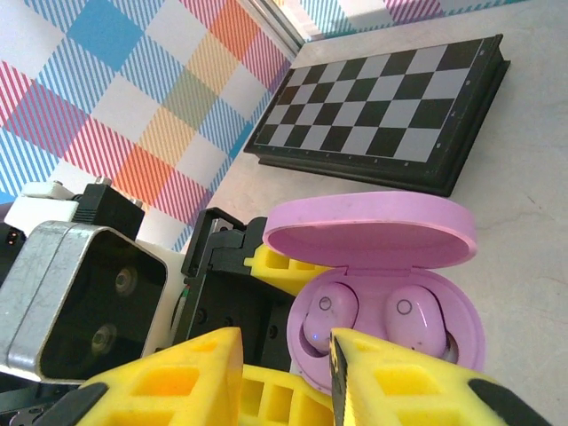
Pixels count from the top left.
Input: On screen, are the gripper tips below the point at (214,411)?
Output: No.
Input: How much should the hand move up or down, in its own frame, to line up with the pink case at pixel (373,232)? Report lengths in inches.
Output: Up: 1.0 inches.
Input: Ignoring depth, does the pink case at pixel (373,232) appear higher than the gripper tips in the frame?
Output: Yes.
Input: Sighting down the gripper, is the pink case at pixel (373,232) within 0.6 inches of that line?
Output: No.
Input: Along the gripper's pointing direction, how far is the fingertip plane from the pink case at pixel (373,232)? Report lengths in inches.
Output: 0.7 inches.
